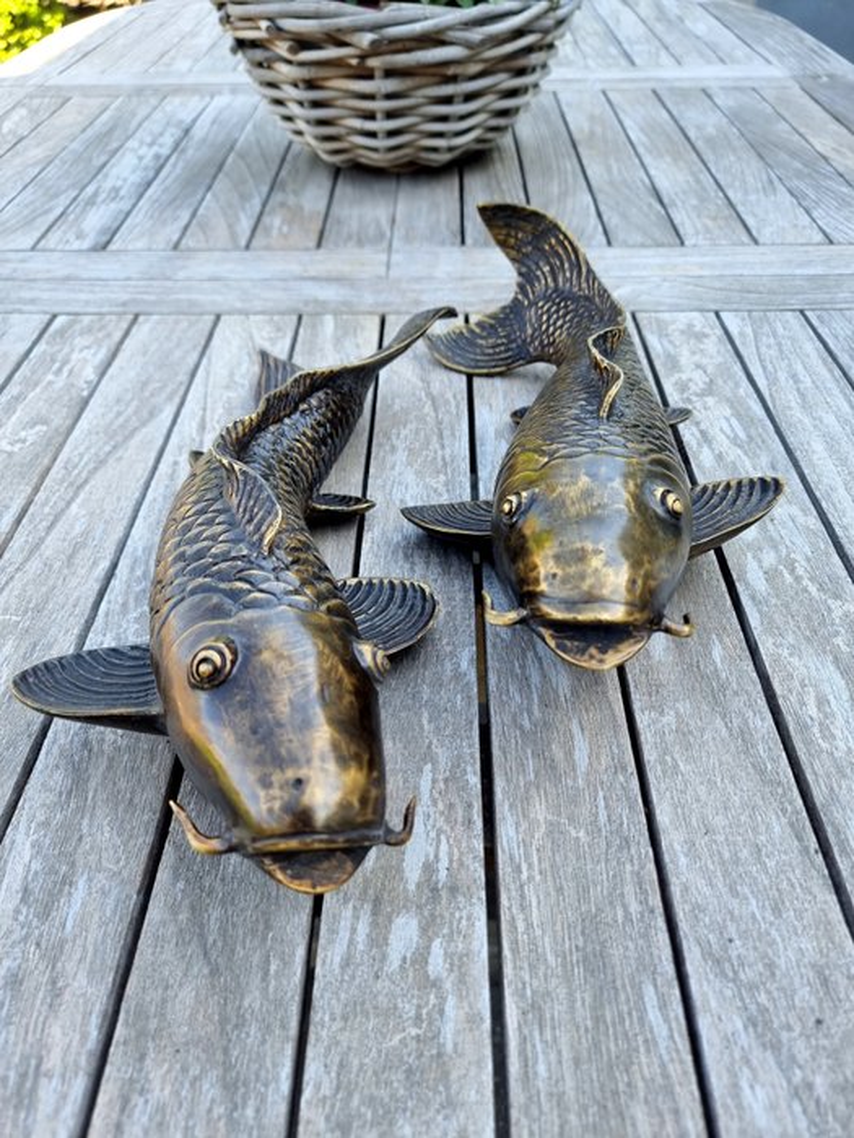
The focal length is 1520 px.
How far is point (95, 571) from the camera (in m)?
0.858
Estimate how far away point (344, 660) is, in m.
0.633
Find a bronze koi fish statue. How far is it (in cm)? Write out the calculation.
Position in the image: (262, 641)
Edge pixels: (252, 855), (282, 363)
Size in the image = √((282 - 252)² + (855 - 363)²) = 493 px
Actual size ≈ 21.0 cm
Depth = focal length × actual size / size in the image = 1520 × 21.0 / 493 = 64.7 cm
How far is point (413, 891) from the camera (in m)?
0.669
